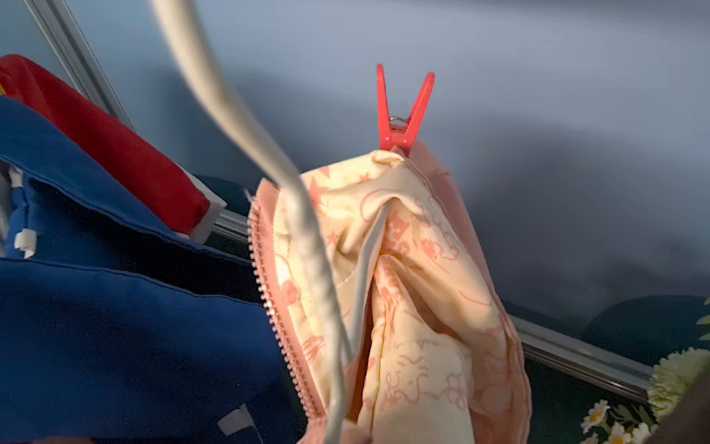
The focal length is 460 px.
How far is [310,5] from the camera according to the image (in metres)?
0.470

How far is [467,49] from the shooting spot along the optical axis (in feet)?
1.337

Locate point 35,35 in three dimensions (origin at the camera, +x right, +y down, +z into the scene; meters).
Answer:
(-0.455, -0.248, 0.695)

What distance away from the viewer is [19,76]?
1.189 feet

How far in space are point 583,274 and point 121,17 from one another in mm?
671

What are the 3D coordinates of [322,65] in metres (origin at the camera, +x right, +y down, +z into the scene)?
(-0.033, -0.160, 0.512)

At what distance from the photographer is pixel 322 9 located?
18.26 inches

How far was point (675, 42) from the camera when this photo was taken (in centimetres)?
31.7

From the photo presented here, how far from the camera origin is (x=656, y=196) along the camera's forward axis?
399 mm

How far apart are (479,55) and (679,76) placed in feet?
0.513

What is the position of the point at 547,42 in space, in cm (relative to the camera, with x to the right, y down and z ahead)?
(15.8, -13.6, 36.5)

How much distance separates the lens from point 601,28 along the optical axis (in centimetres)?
33.9

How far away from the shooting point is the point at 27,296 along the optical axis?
0.772ft

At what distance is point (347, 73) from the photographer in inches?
19.72

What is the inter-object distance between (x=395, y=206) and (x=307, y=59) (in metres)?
0.404
